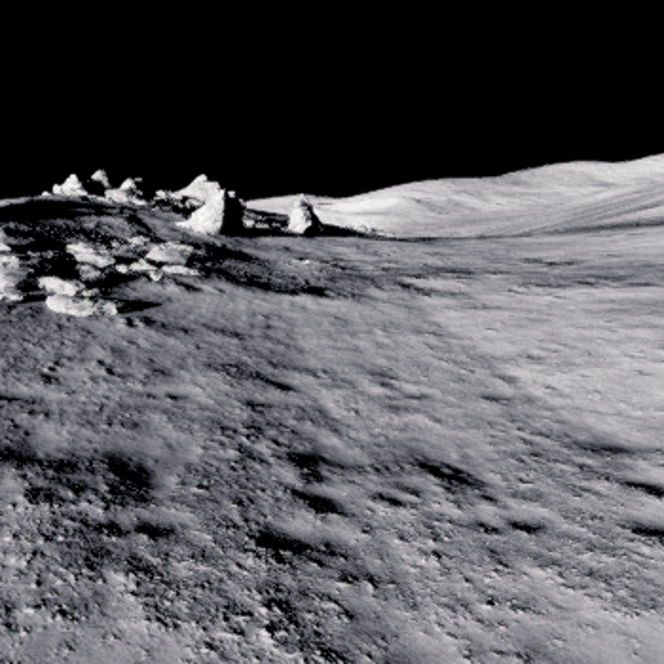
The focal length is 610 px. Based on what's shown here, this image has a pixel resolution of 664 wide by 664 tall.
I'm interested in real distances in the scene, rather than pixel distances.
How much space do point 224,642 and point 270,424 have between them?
15.9 feet

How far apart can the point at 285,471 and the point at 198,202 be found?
38751 millimetres

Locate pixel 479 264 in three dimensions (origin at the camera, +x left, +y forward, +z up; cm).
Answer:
(-528, 2419, 228)

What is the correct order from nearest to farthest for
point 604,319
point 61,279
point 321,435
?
point 321,435
point 604,319
point 61,279

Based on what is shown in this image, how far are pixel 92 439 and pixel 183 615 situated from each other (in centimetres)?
405

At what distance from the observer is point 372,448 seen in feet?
28.8

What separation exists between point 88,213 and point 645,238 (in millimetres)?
23726

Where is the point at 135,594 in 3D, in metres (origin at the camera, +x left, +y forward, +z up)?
(1.82, 5.14, -2.43)

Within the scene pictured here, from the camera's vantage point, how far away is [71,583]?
5.19 metres

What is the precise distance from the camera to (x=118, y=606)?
16.3ft

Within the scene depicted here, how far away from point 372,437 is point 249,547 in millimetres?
3491

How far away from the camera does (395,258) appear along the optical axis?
86.4ft

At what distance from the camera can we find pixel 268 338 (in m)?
14.0

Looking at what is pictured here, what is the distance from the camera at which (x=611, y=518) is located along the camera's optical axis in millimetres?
7132

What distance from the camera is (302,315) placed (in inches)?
639

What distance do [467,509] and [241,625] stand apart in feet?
10.9

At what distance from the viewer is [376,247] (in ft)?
99.9

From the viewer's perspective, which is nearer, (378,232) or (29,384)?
(29,384)

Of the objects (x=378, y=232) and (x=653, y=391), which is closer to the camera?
(x=653, y=391)

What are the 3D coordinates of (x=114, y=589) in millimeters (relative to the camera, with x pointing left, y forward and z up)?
(2037, 5185, -2402)

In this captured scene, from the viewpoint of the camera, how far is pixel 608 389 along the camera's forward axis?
10984mm

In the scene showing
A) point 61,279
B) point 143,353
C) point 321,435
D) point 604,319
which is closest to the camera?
point 321,435

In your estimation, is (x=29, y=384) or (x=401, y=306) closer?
(x=29, y=384)
